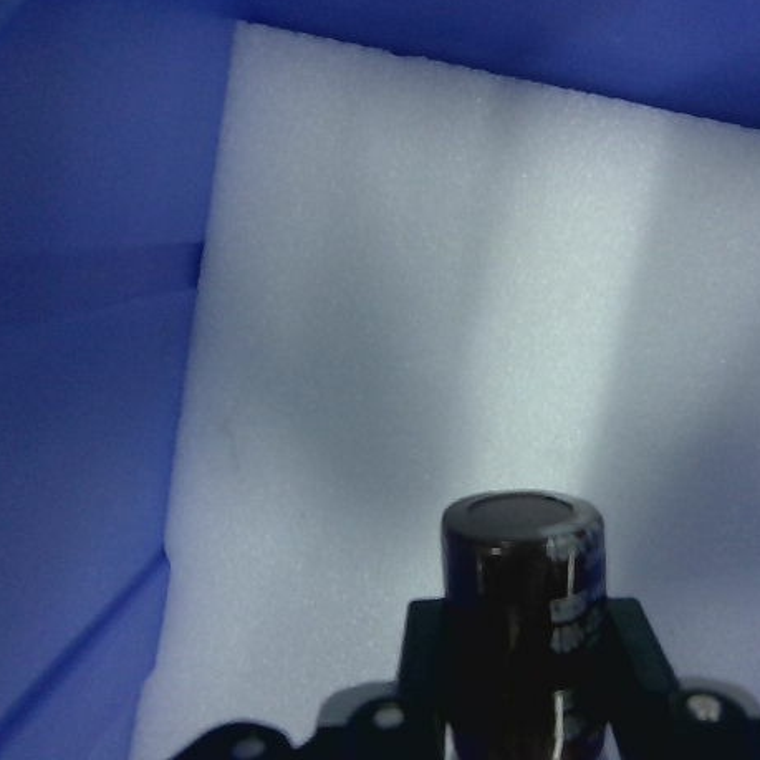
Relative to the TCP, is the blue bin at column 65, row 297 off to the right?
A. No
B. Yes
A

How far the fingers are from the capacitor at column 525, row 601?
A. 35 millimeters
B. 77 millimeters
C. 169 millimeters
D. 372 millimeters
A

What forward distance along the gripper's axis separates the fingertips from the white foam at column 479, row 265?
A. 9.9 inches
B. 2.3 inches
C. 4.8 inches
B

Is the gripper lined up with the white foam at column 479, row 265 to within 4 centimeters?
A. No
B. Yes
A

